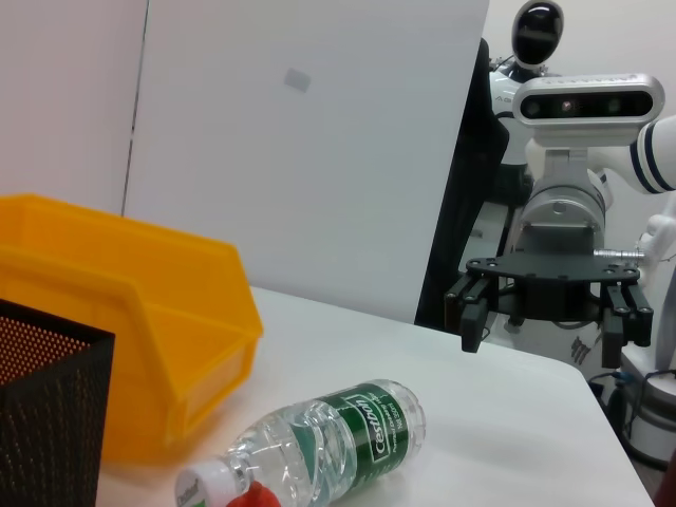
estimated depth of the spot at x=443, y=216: 60 inches
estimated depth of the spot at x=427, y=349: 28 inches
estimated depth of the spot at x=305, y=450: 14 inches
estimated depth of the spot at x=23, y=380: 10 inches
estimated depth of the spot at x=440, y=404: 23 inches
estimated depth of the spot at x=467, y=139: 60 inches
